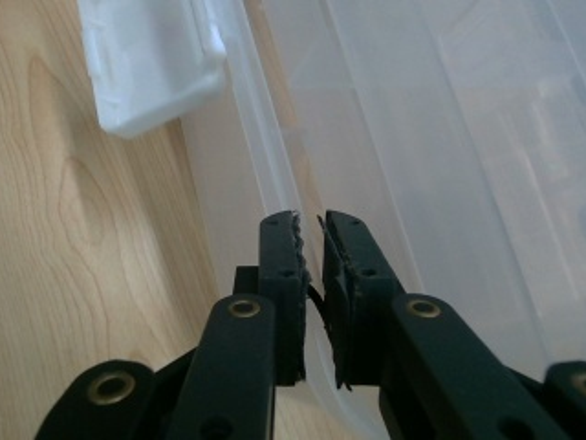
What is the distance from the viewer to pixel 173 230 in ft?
0.646

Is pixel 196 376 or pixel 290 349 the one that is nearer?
pixel 196 376

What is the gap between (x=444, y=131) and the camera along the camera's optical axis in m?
0.259

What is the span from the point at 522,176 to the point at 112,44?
9.95 inches

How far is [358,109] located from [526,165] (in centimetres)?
12.2

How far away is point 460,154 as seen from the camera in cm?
25.9

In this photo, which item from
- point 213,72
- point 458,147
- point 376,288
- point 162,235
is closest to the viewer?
point 376,288

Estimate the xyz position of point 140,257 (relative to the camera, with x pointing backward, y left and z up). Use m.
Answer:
(-0.186, 0.073, -0.018)

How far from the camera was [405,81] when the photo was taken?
0.259 m

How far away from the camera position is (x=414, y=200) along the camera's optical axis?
0.784 feet

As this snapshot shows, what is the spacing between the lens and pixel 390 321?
71 millimetres

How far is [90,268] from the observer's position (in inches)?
6.92

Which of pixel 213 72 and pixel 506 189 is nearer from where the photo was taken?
pixel 213 72

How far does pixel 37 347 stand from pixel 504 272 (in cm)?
25.0

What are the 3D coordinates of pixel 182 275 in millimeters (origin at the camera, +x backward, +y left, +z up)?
(-193, 54, -27)

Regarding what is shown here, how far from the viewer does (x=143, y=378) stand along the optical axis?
57 millimetres

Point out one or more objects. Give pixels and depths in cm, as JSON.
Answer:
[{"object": "latch", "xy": [147, 63], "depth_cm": 13.5}]

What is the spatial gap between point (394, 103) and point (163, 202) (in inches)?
6.04
